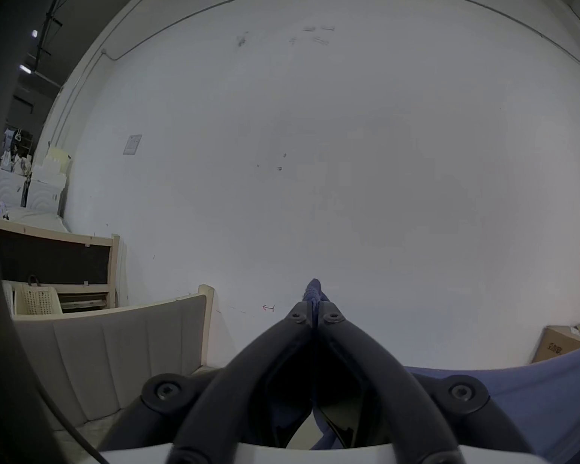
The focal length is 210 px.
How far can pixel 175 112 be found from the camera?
44.20 inches

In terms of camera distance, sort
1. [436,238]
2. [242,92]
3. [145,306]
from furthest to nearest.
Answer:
[242,92] > [436,238] > [145,306]

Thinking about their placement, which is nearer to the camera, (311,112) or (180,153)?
(311,112)

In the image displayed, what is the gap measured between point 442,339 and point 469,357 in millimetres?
172

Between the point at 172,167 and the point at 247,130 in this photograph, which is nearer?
the point at 247,130

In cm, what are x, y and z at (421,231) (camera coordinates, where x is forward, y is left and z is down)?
(63.9, -44.8, 0.7)

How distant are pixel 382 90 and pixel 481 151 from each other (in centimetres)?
48.6

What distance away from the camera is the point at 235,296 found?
860 millimetres

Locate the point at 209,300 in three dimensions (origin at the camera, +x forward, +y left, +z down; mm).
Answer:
(873, 356, 304)

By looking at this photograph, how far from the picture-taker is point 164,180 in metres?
1.074

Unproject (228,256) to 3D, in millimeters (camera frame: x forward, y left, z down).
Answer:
(885, 263, 105)

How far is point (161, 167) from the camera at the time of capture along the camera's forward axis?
3.595ft

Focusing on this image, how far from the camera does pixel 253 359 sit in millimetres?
66

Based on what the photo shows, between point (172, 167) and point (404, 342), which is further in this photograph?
point (172, 167)

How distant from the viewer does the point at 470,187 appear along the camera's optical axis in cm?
57.3

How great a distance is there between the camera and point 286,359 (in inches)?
2.79

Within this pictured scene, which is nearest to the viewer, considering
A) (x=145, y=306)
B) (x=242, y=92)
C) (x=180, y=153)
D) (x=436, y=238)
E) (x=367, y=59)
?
(x=145, y=306)

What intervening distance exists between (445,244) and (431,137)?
16.07 inches

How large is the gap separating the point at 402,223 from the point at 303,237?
360 millimetres

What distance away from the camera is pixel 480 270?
0.549m

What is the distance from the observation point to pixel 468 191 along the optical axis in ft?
1.890

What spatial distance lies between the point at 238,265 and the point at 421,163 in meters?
0.818

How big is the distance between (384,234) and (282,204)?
39.6 centimetres
